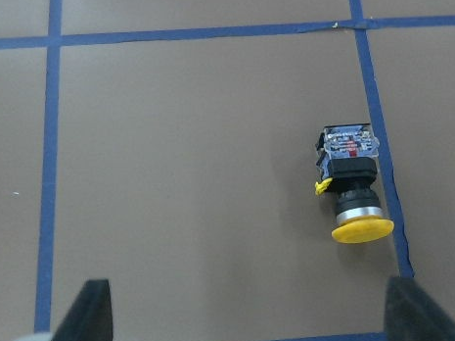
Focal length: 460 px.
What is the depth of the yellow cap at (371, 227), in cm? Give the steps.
Real size: about 3.8 cm
Edges: (332, 234), (393, 224)
Size in pixels = sqrt((393 - 332)^2 + (234 - 224)^2) = 62 px
Depth = focal length * real size / size in pixels = 460 * 3.8 / 62 = 28.2 cm
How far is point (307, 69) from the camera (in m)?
0.354
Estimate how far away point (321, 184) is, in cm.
30.8
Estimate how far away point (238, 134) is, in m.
0.335
